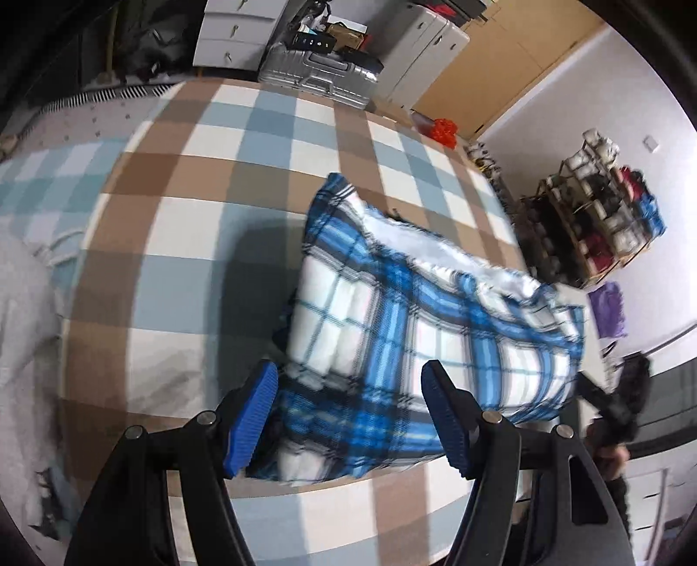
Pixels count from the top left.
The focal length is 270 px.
Input: What's the camera's distance to the bed @ (183, 227)?
[a] 74.6cm
[b] 37.7cm
[c] 19.1cm
Output: c
Input: What distance separates the blue plaid garment @ (392, 330) from the camera?
[a] 11.7cm
[b] 17.0cm
Output: b
Input: Is the camera more than 50cm away from the spot at (243, 278)?
[a] No
[b] Yes
Output: a
Input: Looking at this photo, would you say the spot at (292, 118) is nearer to the camera than the silver suitcase @ (317, 73)?
[a] No
[b] Yes
Output: b
Input: Distance of the spot at (521, 190) from the lens?
[a] 448.9cm
[b] 82.2cm
[c] 254.9cm
[d] 144.7cm
Output: d
Input: Which has more distance from the camera: the spot at (137, 308) or the spot at (510, 132)?
[a] the spot at (137, 308)
[b] the spot at (510, 132)
Output: b
